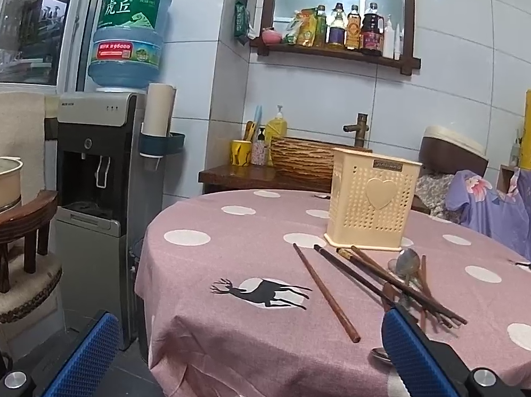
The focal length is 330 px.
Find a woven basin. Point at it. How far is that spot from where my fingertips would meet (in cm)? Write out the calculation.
Where the fingertips would meet: pixel (249, 302), depth ≈ 13.1 cm
Woven basin: pixel (304, 159), depth ≈ 104.6 cm
Ahead = object depth - fingertip depth = 104.6 - 13.1 = 91.5 cm
Right of the fingertips ≈ 17.6 cm
Down from the fingertips ≈ -22.4 cm
Straight-line distance = √(ahead² + right² + down²) = √(91.5² + 17.6² + (-22.4)²) = 95.8 cm
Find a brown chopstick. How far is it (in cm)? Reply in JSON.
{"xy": [351, 331], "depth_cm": 27.7}
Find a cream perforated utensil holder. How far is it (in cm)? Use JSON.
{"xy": [372, 188], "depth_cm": 48.2}
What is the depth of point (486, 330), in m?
0.278
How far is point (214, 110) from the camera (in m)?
1.151
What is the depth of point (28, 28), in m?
0.814
